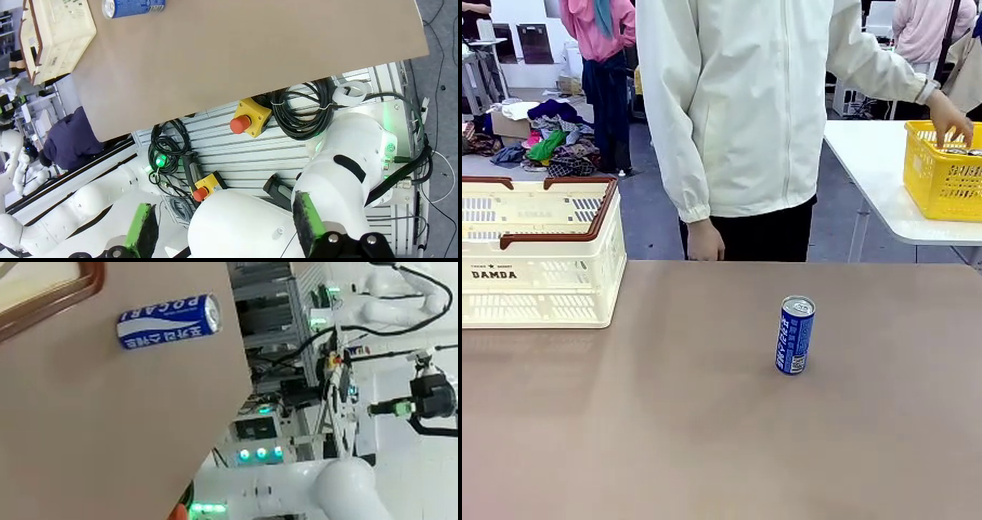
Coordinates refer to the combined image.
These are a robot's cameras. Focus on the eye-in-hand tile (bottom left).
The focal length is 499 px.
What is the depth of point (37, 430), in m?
0.46
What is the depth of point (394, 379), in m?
3.32
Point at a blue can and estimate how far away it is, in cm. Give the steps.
Position in the image: (168, 323)
Opposite edges: (164, 304), (172, 341)
Apparent size = √((172 - 164)² + (341 - 304)²) = 38 px
True size ≈ 4.8 cm
Depth = focal length · true size / apparent size = 499 · 4.8 / 38 = 63.0 cm
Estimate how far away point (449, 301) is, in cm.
234.1
